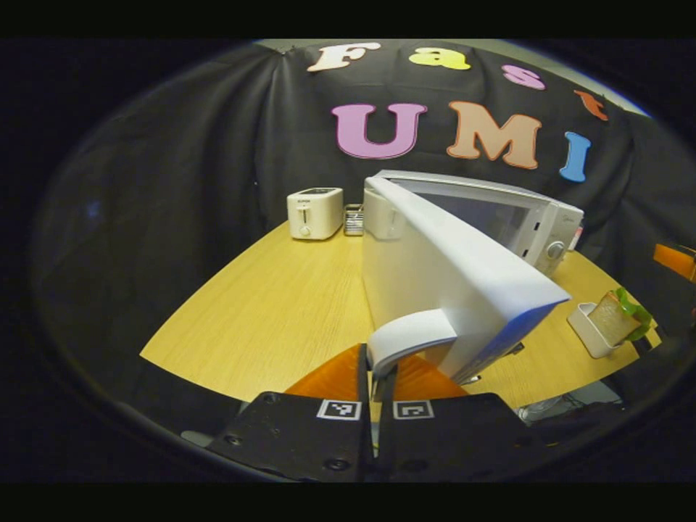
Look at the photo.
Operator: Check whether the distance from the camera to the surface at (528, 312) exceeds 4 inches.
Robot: nope
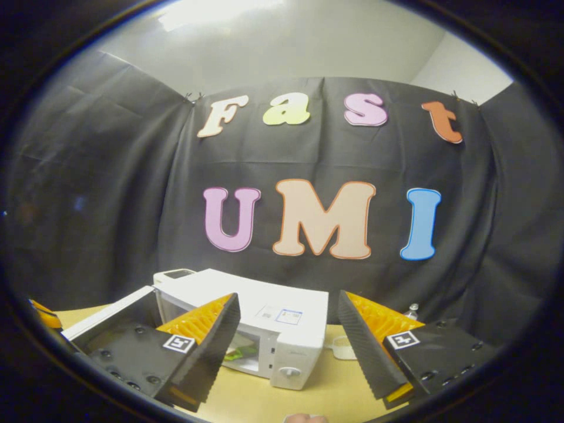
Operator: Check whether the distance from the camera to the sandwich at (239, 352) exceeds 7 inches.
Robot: yep
